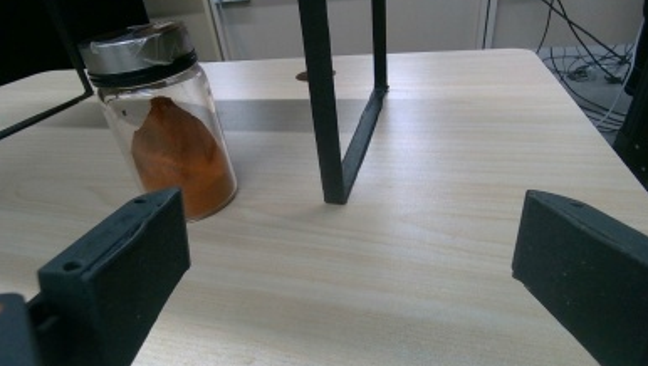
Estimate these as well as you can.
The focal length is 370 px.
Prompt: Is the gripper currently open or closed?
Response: The gripper is open, with its two jaws spread well apart.

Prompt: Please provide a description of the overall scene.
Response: A light wood-grain tabletop holds a clear glass jar with a silver lid and orange-brown contents, next to a thin black frame. Two dark gripper jaws extend into view from the lower left and lower right. Tangled cables are visible beyond the table in the upper right.

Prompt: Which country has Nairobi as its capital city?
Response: Nairobi is the capital city of Kenya.

Prompt: Which is closest to the camera between the point at (449, 17) and the point at (484, 262)?
Response: point at (484, 262)

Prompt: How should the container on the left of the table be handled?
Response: Grip gently and keep upright.

Prompt: The point at (378, 348) is less than 20 cm from camera, true? True or false?
Response: True

Prompt: Say whether the point at (259, 183) sits closer to the lens than the jar at (165, 118) does. True or false?
Response: False

